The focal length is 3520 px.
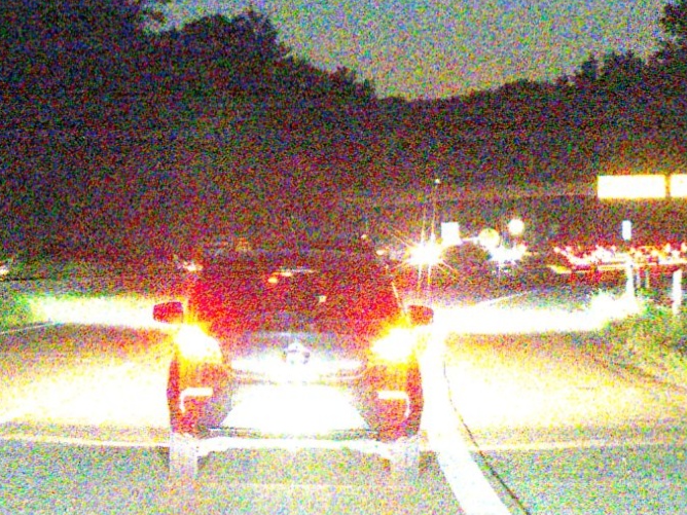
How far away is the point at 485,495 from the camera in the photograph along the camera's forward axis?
21.7m

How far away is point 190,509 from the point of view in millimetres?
19955

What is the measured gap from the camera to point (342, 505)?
20686 mm

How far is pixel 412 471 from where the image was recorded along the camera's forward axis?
21.5 meters

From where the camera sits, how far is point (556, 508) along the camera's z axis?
20783 mm

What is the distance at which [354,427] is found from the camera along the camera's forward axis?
69.0 ft

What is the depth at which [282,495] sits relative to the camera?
21082mm
